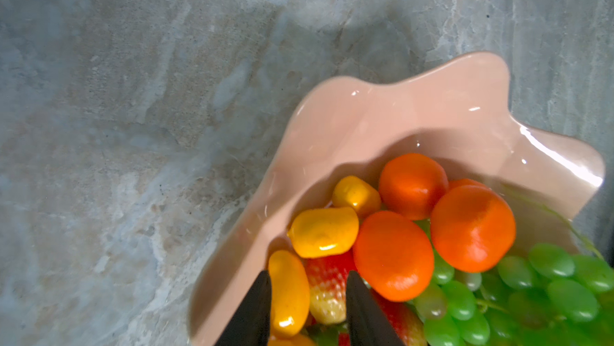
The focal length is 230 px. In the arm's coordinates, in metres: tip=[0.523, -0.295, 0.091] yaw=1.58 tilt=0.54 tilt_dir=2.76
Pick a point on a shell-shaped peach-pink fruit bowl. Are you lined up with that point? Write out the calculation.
Shell-shaped peach-pink fruit bowl: pixel (441, 114)
Spot straight below the gripper: (295, 247)
Offset right in the image ≈ 0.093 m
Offset up in the image ≈ 0.071 m
Image right, in the arm's axes = (cos(yaw), sin(yaw)) = (cos(1.58), sin(1.58)) = (-0.009, 1.000)
Image up, in the arm's axes = (-sin(yaw), cos(yaw)) = (-1.000, -0.009)
Move = offset right × image right + offset up × image up = 0.093 × (-0.009, 1.000) + 0.071 × (-1.000, -0.009) = (-0.072, 0.092) m
New position = tip + move = (0.523, -0.295) + (-0.072, 0.092) = (0.451, -0.203) m
Length of the move = √((-0.072)² + 0.092²) = 0.117 m
Lined up (within 0.02 m)? 0.117 ≥ 0.02, so no
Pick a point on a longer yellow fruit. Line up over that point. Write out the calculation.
Longer yellow fruit: pixel (323, 231)
Spot straight below the gripper: (295, 247)
Offset right in the image ≈ 0.015 m
Offset up in the image ≈ 0.009 m
Image right, in the arm's axes = (cos(yaw), sin(yaw)) = (cos(1.58), sin(1.58)) = (-0.009, 1.000)
Image up, in the arm's axes = (-sin(yaw), cos(yaw)) = (-1.000, -0.009)
Move = offset right × image right + offset up × image up = 0.015 × (-0.009, 1.000) + 0.009 × (-1.000, -0.009) = (-0.009, 0.015) m
New position = tip + move = (0.523, -0.295) + (-0.009, 0.015) = (0.514, -0.280) m
Length of the move = √((-0.009)² + 0.015²) = 0.017 m
Lined up already (within 0.02 m)? 0.017 < 0.02, so yes
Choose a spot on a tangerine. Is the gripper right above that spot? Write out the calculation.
Tangerine: pixel (392, 251)
Spot straight below the gripper: (295, 247)
Offset right in the image ≈ 0.050 m
Offset up in the image ≈ 0.000 m
Image right, in the arm's axes = (cos(yaw), sin(yaw)) = (cos(1.58), sin(1.58)) = (-0.009, 1.000)
Image up, in the arm's axes = (-sin(yaw), cos(yaw)) = (-1.000, -0.009)
Move = offset right × image right + offset up × image up = 0.050 × (-0.009, 1.000) + 0.000 × (-1.000, -0.009) = (0.000, 0.050) m
New position = tip + move = (0.523, -0.295) + (0.000, 0.050) = (0.523, -0.245) m
Length of the move = √(0.000² + 0.050²) = 0.050 m
Lined up (within 0.02 m)? 0.050 ≥ 0.02, so no
